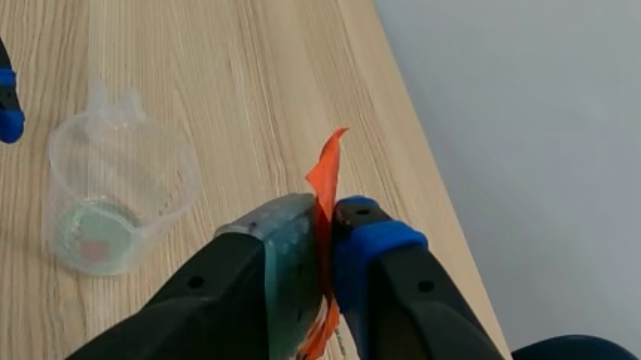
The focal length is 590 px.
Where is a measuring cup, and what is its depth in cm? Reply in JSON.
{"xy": [125, 176], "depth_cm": 43.2}
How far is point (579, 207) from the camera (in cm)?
105.6
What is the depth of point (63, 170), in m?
0.375
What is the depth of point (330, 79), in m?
0.702
